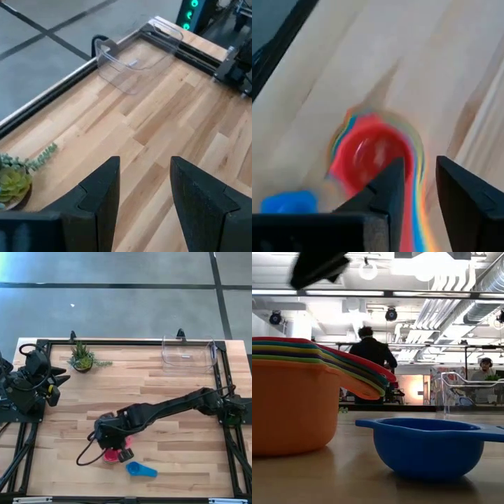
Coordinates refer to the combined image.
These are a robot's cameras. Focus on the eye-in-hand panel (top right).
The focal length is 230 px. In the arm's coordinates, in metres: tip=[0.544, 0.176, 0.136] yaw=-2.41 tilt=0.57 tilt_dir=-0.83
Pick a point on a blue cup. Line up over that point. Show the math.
Blue cup: at (287, 203)
Where the gripper would land: (412, 170)
Gap right in the picture ≈ -0.124 m
Gap up in the picture ≈ -0.034 m
Picture right, in the arm's axes = (cos(yaw), sin(yaw)) = (cos(-2.41), sin(-2.41)) = (-0.744, -0.668)
Picture up, in the arm's axes = (-sin(yaw), cos(yaw)) = (0.668, -0.744)
Move = gap right × picture right + gap up × picture up = -0.124 × (-0.744, -0.668) + (-0.034) × (0.668, -0.744) = (0.070, 0.108) m
New position = tip + move = (0.544, 0.176) + (0.070, 0.108) = (0.614, 0.284) m
Distance to move = √(0.070² + 0.108²) = 0.129 m
Lined up before moving (within 0.02 m)? 0.129 ≥ 0.02, so no
